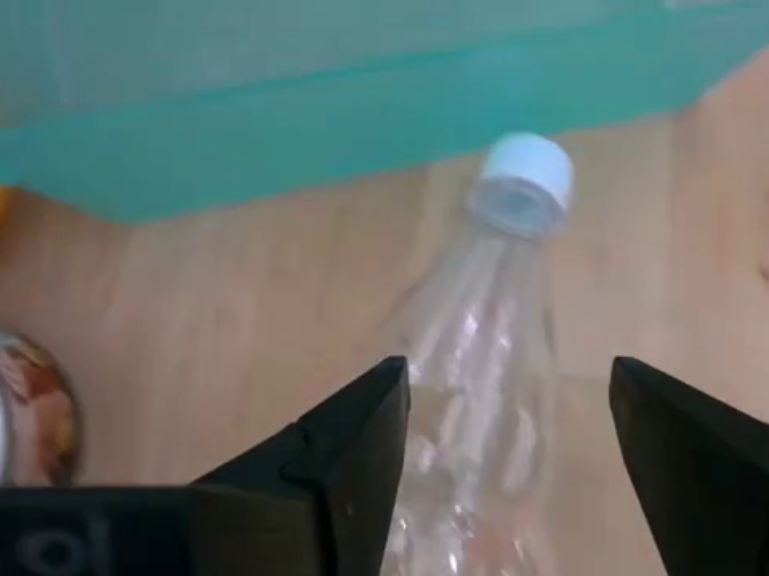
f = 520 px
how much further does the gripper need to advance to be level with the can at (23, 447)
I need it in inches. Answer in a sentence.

Measured along the approach axis, the fingertips are short of the can at (23, 447) by 0.6 inches.

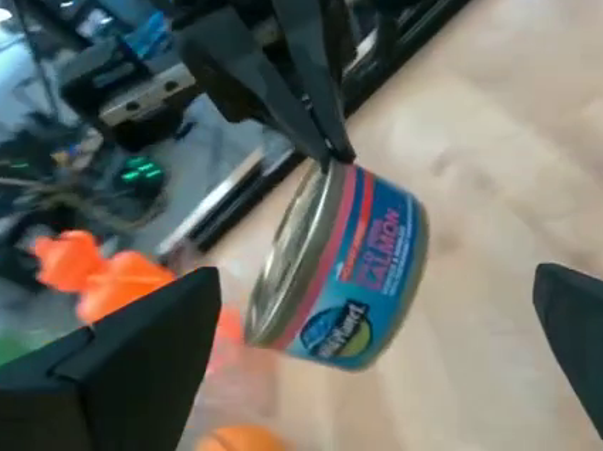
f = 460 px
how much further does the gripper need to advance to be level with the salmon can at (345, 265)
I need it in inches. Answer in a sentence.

Measured along the approach axis, the fingertips are short of the salmon can at (345, 265) by 1.5 inches.

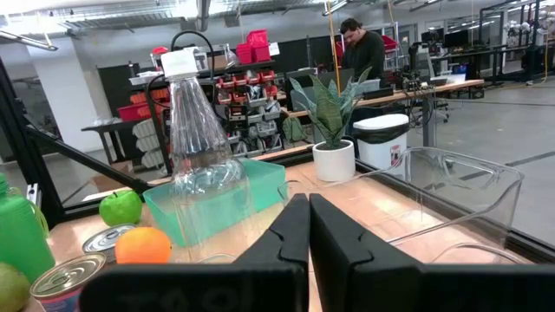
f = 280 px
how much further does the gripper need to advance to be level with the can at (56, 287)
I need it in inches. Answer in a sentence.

Measured along the approach axis, the fingertips are short of the can at (56, 287) by 7.1 inches.

